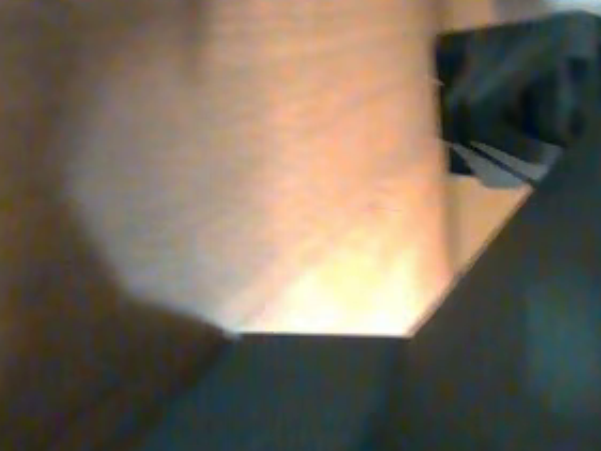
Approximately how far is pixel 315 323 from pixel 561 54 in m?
0.222

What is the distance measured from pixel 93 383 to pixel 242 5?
0.619ft

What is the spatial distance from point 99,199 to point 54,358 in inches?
2.08

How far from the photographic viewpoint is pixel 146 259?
254 millimetres

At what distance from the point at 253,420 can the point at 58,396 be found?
0.219ft

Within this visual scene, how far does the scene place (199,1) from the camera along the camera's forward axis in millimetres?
292

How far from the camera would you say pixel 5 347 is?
0.192 m

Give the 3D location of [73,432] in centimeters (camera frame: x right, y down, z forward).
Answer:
(-7.0, 6.5, 21.7)

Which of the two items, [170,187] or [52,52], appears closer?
[52,52]

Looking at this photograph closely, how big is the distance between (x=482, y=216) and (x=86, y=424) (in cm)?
79.0

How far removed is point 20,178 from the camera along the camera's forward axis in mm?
198

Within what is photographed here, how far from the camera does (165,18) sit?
0.880 ft

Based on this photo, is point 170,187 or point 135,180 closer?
point 135,180

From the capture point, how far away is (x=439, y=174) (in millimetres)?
788

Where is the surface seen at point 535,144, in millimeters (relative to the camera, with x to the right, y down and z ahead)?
(84, -29, 246)

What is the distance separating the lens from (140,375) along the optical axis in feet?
0.820

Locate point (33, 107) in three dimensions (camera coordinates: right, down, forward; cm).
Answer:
(-7.6, -3.3, 20.3)

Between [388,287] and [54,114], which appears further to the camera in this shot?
[388,287]

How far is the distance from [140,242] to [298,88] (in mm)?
174

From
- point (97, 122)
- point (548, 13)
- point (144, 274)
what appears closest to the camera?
point (97, 122)

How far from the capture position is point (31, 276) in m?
0.201

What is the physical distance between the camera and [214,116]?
0.303 m

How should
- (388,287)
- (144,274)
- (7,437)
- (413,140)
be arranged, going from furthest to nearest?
(413,140), (388,287), (144,274), (7,437)
